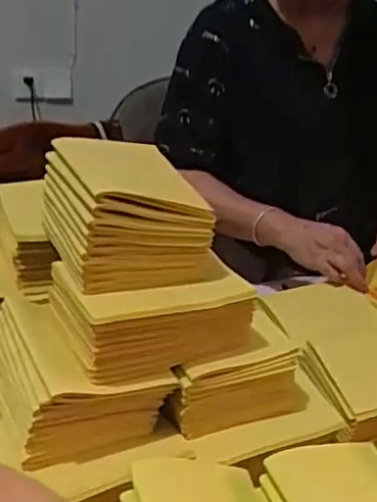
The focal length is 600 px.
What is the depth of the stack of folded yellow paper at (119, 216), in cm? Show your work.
Edge pixels: (44, 216), (214, 216)
True span ≈ 16.4 cm
Span in pixels = 214 - 44 = 170 px
Distance = focal length × true span / span in pixels = 600 × 16.4 / 170 = 57.9 cm
